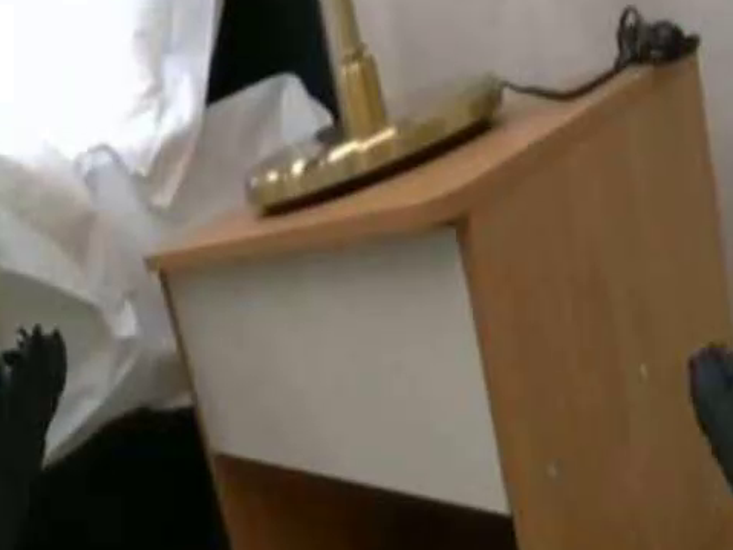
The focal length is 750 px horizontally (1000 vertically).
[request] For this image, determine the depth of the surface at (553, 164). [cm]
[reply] 50.9 centimeters.
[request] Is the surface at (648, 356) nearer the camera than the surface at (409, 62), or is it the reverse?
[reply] The surface at (648, 356).
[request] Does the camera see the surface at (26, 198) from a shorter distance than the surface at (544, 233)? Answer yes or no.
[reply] No.
